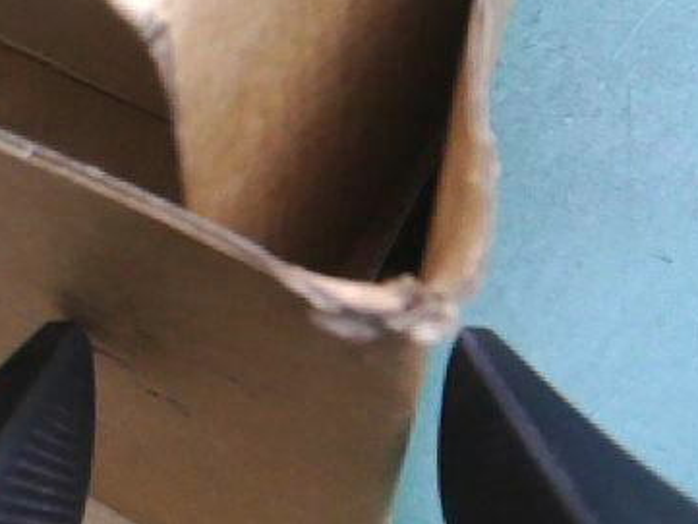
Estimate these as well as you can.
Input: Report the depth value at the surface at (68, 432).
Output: 10.8 cm.
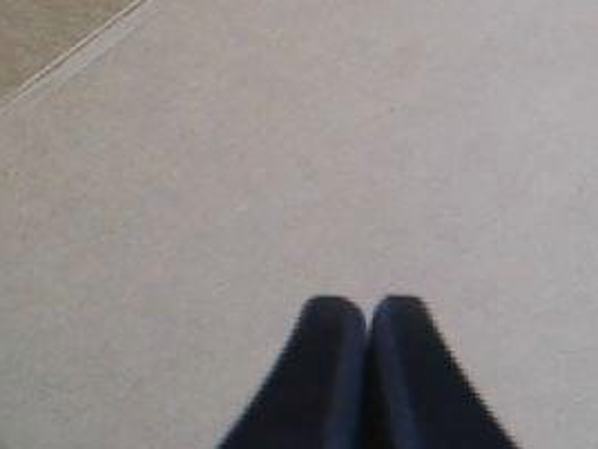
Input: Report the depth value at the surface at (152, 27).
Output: 35.5 cm.
